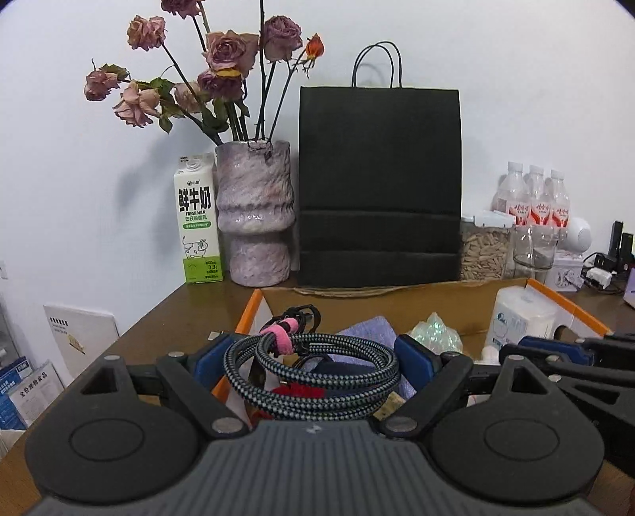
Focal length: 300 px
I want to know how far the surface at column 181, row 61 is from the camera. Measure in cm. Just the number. 48.2
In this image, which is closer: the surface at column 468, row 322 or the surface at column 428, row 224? surface at column 468, row 322
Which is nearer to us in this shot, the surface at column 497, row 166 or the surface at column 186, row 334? surface at column 186, row 334
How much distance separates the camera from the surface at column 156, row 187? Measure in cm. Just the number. 58.0
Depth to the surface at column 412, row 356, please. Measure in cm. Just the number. 12.1
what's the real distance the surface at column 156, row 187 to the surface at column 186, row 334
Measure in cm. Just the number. 39.8
